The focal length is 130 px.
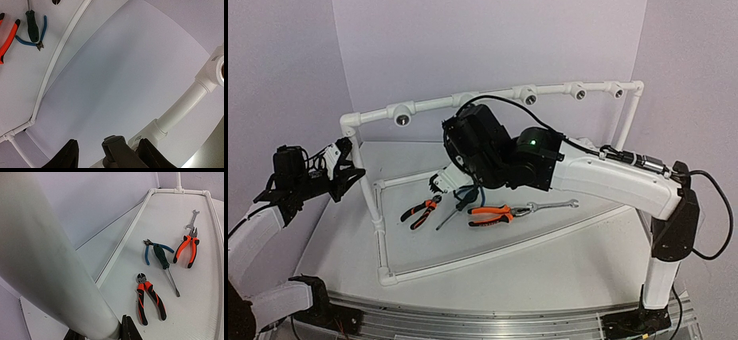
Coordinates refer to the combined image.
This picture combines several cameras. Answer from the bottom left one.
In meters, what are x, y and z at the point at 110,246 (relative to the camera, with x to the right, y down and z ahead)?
(-0.007, -0.039, 0.546)

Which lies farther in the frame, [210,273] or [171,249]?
[171,249]

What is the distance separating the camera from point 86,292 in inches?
2.35

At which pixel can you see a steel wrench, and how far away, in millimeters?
(192,218), 524 millimeters

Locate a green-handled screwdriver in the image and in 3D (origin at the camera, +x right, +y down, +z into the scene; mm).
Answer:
(165,265), at (162, 29, 385)

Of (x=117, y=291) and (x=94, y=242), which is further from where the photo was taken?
(x=94, y=242)

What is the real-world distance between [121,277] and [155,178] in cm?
79.5

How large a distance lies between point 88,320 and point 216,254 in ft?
1.56

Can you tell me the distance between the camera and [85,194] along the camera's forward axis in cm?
54.3

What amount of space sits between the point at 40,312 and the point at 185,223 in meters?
0.68

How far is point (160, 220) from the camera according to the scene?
0.57m

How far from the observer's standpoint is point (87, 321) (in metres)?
0.06

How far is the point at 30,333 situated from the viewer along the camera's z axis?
34.4cm

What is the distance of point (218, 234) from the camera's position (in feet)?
1.35

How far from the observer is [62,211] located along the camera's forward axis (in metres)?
0.50

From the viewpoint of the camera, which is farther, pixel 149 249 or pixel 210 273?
pixel 149 249

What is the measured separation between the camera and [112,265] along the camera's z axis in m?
0.46

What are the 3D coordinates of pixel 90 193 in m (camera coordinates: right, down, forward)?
(-0.096, -0.286, 0.554)

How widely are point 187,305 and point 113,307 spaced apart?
202 millimetres
